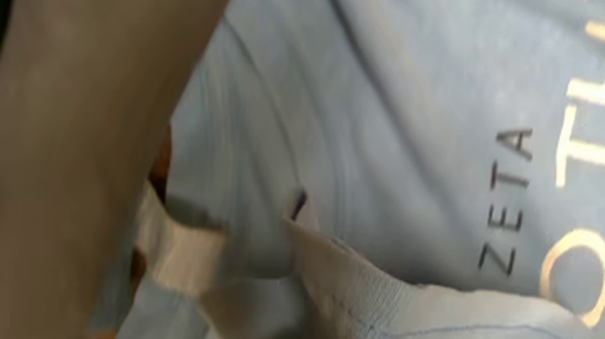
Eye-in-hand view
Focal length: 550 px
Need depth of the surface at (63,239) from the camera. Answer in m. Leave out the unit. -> 0.164
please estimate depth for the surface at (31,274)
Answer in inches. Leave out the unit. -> 6.5
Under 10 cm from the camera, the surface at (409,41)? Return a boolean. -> false
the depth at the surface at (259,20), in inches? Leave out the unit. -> 8.1
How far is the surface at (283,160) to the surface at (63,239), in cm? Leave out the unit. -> 8.0
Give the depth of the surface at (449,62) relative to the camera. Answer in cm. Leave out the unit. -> 20.1
